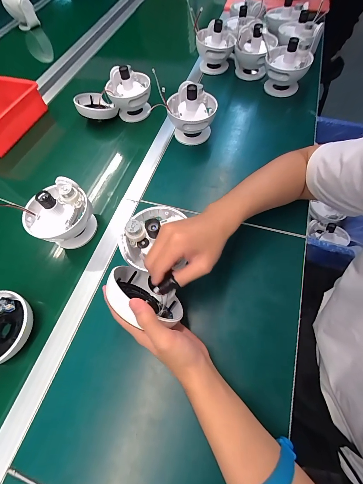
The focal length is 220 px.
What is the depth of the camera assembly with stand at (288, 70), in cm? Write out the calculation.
Opposite edges: (291, 37), (291, 96)
Physical size ≈ 16.4 cm
Size in pixels = 96 - 37 = 59 px
Depth = focal length · physical size / size in pixels = 220 · 16.4 / 59 = 61.2 cm
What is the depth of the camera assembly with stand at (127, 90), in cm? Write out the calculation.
Opposite edges: (127, 65), (127, 122)
Physical size ≈ 15.8 cm
Size in pixels = 122 - 65 = 57 px
Depth = focal length · physical size / size in pixels = 220 · 15.8 / 57 = 61.0 cm
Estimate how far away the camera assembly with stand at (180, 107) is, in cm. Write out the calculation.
Opposite edges: (153, 68), (191, 145)
Physical size ≈ 21.1 cm
Size in pixels = √((191 - 153)² + (145 - 68)²) = 86 px
Depth = focal length · physical size / size in pixels = 220 · 21.1 / 86 = 54.0 cm
